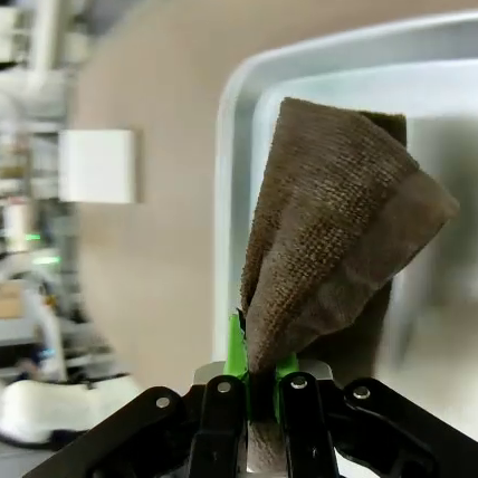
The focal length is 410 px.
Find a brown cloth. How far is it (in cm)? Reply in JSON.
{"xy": [349, 209], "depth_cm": 10.9}
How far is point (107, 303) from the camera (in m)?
0.766
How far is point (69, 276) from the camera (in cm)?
215.7
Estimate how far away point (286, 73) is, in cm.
28.2
